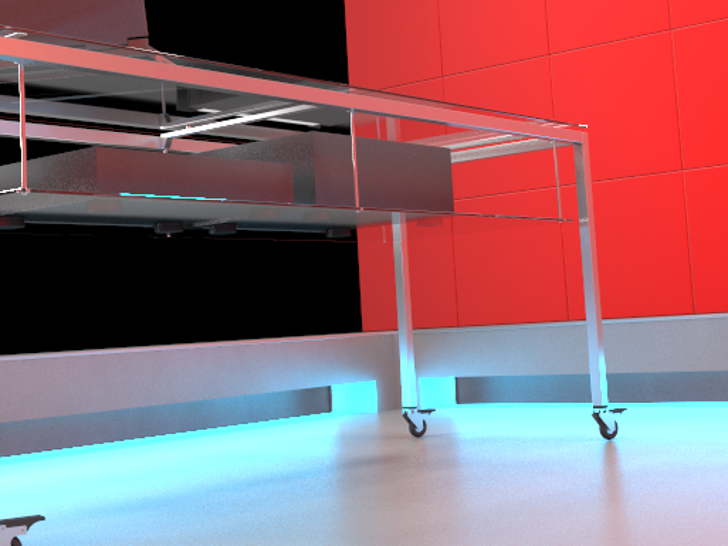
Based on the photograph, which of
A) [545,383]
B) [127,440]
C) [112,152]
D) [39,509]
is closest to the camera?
[112,152]

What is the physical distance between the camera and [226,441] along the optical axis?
10.8 ft

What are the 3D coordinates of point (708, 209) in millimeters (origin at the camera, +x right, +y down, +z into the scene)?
(1182, -219, 4283)

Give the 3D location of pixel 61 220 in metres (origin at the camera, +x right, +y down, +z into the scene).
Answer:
(-0.49, -0.09, 2.06)

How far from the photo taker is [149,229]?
2.31 m

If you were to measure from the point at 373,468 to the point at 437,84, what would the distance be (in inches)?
110

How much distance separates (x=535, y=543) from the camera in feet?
5.12

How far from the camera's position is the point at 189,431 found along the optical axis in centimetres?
371

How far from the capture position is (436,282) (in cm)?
503

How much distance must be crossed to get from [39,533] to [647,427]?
158 cm

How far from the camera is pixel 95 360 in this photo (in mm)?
3225

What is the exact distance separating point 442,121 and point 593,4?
242 cm

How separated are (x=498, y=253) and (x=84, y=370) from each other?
6.78 ft

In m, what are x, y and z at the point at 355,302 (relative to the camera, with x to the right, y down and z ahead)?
(-0.03, 0.12, 5.25)

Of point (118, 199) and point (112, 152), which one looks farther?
point (112, 152)

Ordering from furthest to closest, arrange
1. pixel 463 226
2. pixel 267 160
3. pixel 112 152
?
1. pixel 463 226
2. pixel 267 160
3. pixel 112 152

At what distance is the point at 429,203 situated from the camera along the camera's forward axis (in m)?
2.56

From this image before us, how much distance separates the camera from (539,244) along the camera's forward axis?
4.72 m

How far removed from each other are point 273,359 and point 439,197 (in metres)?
1.27

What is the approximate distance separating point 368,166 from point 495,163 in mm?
2484

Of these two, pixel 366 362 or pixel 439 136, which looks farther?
pixel 366 362

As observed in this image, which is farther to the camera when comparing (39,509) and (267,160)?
(267,160)

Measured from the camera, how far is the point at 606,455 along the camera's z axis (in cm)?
245
